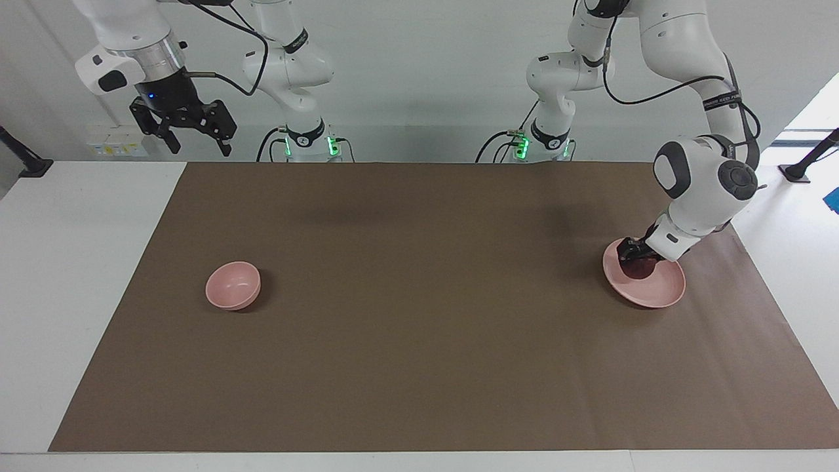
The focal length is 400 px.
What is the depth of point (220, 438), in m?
0.786
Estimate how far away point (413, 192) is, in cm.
117.2
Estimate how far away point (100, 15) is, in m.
0.476
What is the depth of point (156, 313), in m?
0.937
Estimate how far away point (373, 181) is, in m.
1.200
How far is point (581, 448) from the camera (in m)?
0.780
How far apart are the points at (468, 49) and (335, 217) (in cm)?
96.2
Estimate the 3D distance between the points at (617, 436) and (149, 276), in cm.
111.2
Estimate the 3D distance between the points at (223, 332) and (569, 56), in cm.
113.4
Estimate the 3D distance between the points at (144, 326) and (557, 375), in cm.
93.0
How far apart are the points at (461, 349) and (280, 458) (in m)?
0.419
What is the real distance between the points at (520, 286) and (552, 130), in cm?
56.9
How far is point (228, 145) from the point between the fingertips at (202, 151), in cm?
5.9
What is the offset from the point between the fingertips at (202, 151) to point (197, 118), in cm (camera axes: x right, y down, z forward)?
3.3, -3.6, -7.4
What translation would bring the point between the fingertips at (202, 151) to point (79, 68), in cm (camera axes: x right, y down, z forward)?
-5.9, -6.9, -18.7
